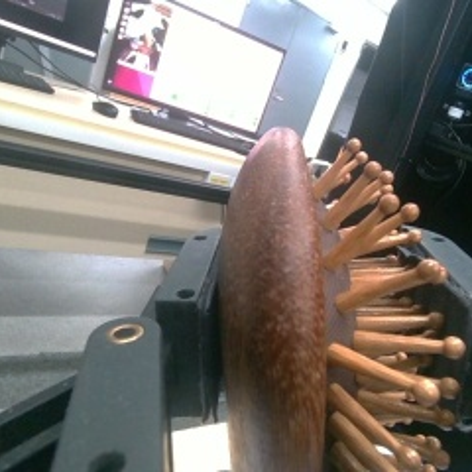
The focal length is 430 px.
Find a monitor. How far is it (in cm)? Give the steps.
Position in the image: (189, 63)
Endpoints: (115, 38), (272, 89)
Span in pixels = sqrt((272 - 115)^2 + (89 - 38)^2) = 165 px
Actual span: about 60.4 cm
Depth = focal length * actual span / span in pixels = 430 * 60.4 / 165 = 157.4 cm
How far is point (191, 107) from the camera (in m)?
1.62
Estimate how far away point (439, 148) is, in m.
1.33
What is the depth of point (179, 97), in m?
1.58
